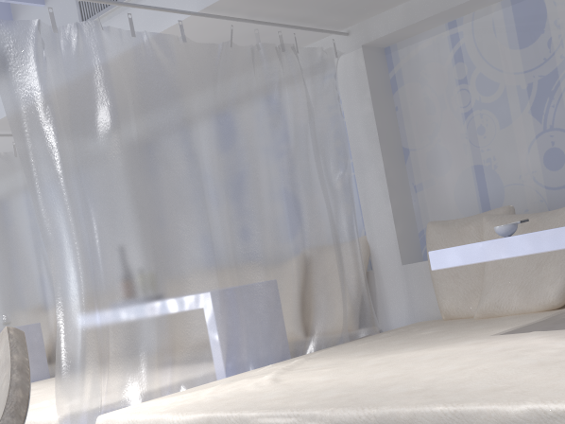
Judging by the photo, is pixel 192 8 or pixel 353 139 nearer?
pixel 192 8

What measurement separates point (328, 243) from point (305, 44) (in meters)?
1.25

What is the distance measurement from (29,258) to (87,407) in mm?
2584

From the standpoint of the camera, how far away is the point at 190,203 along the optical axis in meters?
3.54

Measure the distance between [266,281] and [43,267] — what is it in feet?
7.34

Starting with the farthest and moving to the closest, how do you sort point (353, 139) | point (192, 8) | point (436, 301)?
point (353, 139) > point (436, 301) > point (192, 8)

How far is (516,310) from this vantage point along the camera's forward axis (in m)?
3.64

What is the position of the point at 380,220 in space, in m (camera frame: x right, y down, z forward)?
(0.52, 0.05, 4.49)

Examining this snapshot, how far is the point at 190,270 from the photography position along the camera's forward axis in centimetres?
350

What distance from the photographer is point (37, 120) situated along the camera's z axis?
10.2 feet

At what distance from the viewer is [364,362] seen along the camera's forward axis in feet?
9.69

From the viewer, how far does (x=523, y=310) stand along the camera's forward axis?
361 centimetres

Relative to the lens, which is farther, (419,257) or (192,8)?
(419,257)

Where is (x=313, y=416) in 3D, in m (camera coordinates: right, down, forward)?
(0.08, 0.54, 2.17)

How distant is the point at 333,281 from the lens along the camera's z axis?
4083mm

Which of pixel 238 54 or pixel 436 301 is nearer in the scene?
pixel 238 54

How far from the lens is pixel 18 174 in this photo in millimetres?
5480

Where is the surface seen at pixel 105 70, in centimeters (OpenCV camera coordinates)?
(-69, -55, 334)

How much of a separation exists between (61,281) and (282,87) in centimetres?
149

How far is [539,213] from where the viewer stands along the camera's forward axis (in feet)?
12.4

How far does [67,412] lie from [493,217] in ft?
6.85

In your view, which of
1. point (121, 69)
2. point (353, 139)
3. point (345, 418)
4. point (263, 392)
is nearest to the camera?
point (345, 418)

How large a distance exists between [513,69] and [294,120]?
3.60 ft
